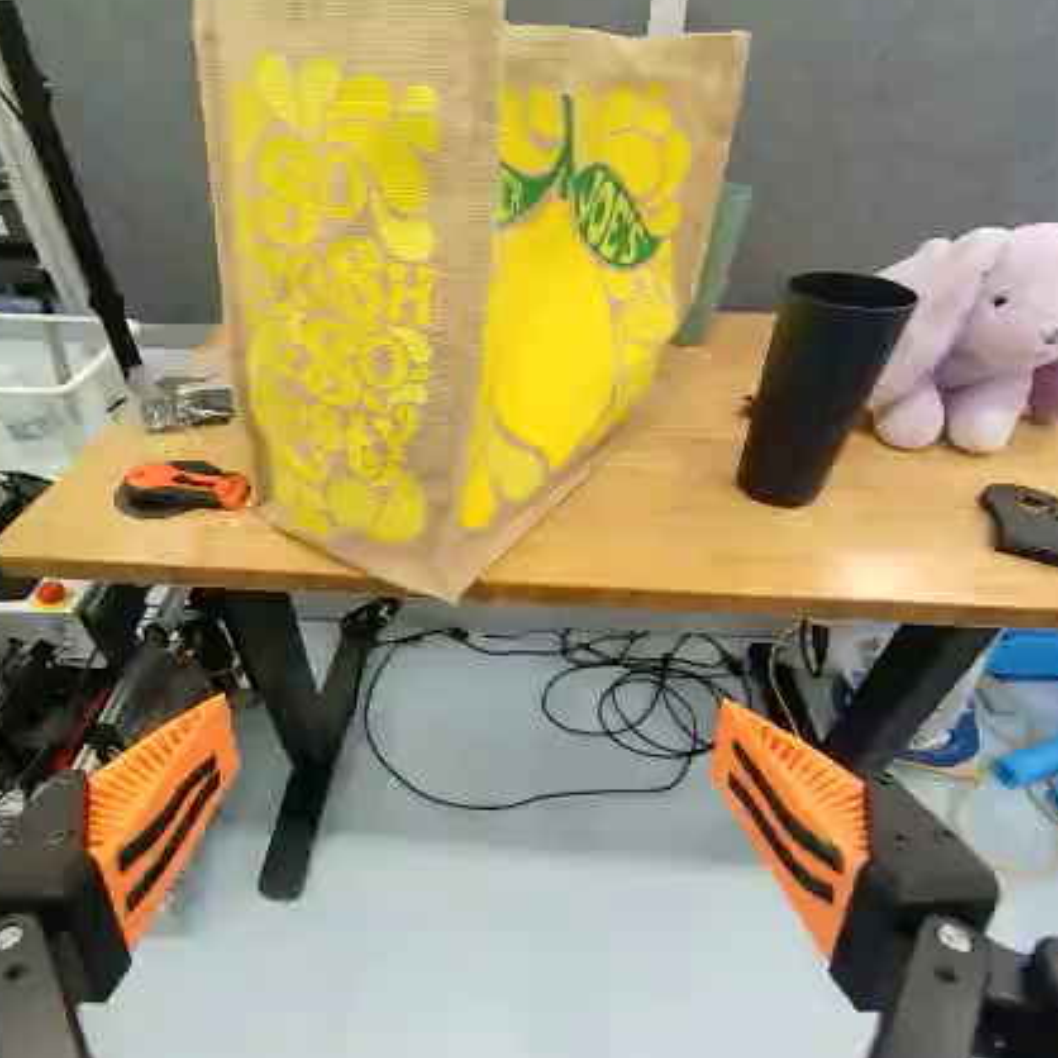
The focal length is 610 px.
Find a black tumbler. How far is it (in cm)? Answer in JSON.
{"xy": [821, 391], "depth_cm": 44.6}
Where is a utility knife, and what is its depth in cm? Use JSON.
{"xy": [183, 489], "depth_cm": 47.1}
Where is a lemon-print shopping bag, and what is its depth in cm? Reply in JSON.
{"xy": [350, 292], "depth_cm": 33.3}
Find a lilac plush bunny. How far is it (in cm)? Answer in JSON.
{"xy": [1018, 315], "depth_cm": 50.1}
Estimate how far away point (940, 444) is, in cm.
59.4
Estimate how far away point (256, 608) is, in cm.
80.1
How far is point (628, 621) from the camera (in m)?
1.295
